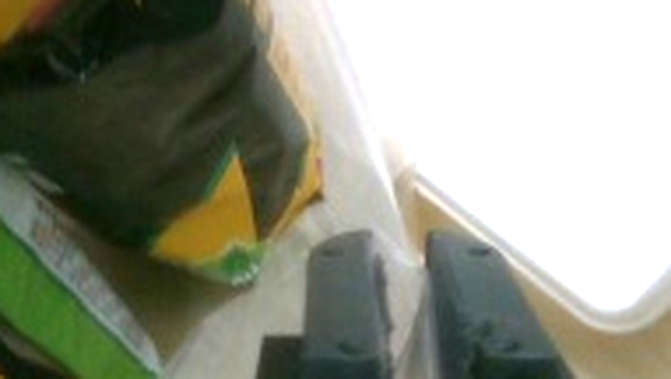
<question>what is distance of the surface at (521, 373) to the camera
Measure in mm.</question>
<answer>76 mm</answer>
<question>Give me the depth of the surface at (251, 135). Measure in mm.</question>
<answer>152 mm</answer>
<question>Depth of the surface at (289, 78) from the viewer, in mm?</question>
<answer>154 mm</answer>
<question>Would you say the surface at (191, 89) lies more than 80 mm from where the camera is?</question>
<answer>yes</answer>
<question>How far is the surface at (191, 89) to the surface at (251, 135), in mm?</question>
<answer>22 mm</answer>
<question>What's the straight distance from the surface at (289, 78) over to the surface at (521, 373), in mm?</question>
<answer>93 mm</answer>
